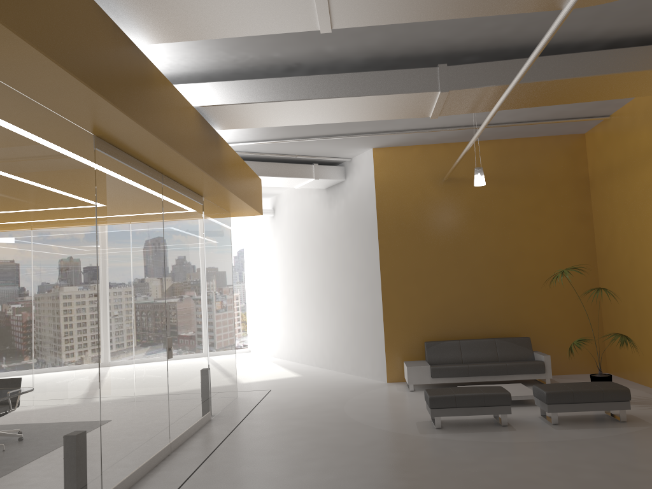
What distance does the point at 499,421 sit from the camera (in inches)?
281

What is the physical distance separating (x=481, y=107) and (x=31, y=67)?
542cm

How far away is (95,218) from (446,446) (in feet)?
14.2

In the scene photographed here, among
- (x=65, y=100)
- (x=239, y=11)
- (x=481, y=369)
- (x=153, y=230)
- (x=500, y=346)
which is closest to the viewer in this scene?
(x=65, y=100)

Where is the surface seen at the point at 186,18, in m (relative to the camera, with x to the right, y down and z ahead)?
(-1.17, -1.90, 4.74)

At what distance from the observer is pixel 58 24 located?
361cm

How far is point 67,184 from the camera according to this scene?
15.0ft

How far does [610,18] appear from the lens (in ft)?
19.7

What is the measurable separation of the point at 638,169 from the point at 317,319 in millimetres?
7424

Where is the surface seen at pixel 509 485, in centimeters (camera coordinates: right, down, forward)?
(160, 209, 491)

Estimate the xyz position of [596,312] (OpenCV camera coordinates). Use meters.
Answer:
(5.01, 1.26, 10.47)

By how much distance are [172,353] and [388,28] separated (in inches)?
175

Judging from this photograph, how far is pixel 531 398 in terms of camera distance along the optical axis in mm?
7978

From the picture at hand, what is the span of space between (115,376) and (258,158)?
6.81 m

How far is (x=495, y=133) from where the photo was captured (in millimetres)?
10400

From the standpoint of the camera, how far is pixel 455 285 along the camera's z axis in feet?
35.1

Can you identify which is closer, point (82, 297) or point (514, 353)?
point (82, 297)

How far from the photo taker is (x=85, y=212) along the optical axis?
4830 mm

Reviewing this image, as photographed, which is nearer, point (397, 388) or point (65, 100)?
point (65, 100)

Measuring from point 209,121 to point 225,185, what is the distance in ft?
3.06

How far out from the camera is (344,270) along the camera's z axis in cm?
1209

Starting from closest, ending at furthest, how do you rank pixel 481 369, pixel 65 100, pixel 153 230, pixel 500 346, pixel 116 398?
pixel 65 100, pixel 116 398, pixel 153 230, pixel 481 369, pixel 500 346

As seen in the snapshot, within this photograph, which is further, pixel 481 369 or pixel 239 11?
pixel 481 369
